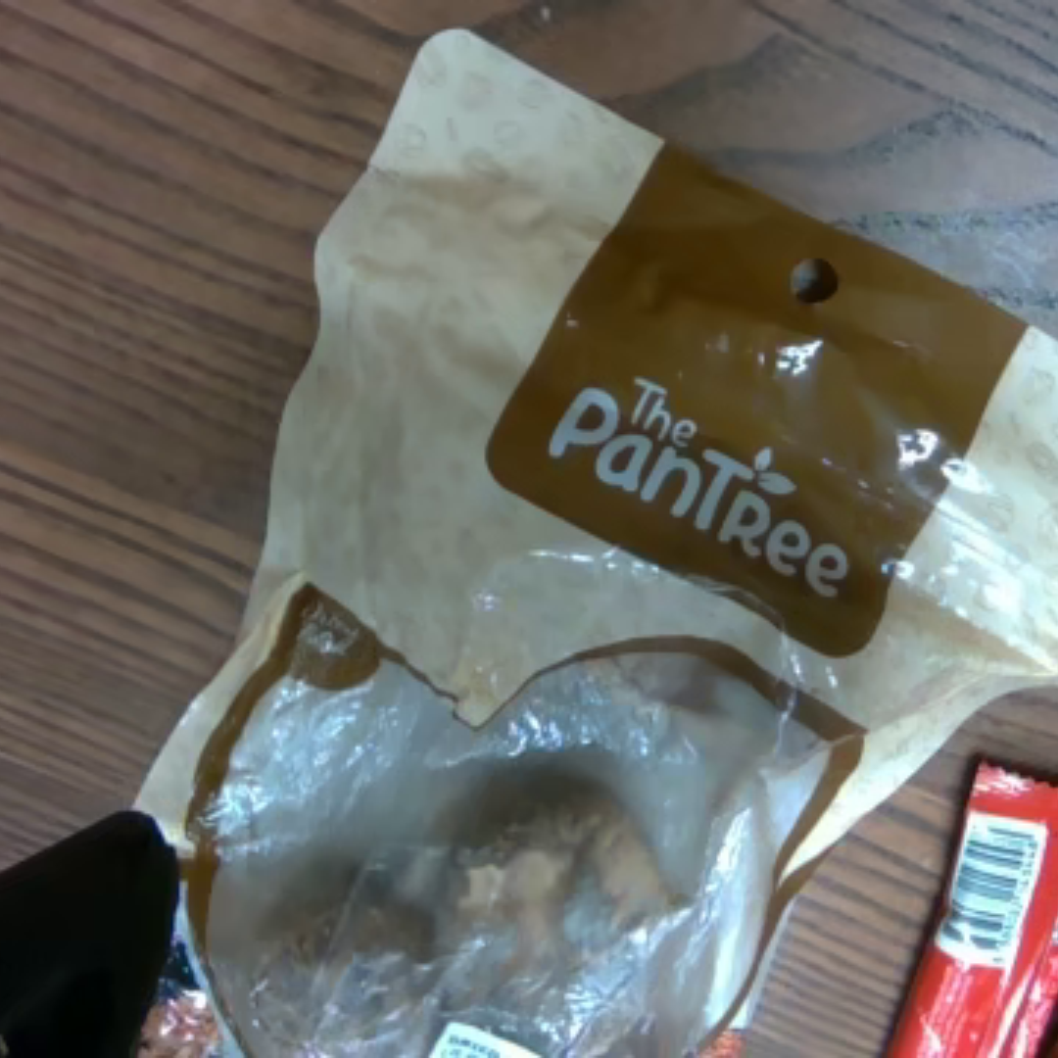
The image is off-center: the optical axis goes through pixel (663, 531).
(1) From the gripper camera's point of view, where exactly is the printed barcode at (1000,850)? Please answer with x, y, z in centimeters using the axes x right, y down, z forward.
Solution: 6.8, 6.3, 18.9
